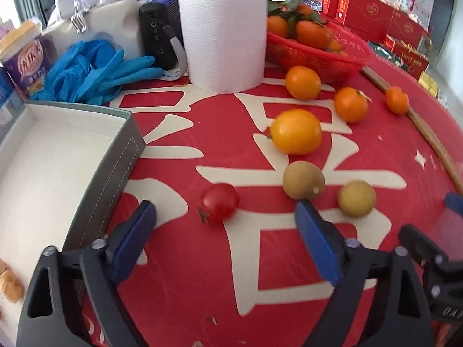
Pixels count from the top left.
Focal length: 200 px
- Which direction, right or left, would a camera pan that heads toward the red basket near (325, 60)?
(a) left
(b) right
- b
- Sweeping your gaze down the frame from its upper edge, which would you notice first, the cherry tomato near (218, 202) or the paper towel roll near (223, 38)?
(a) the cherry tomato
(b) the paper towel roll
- b
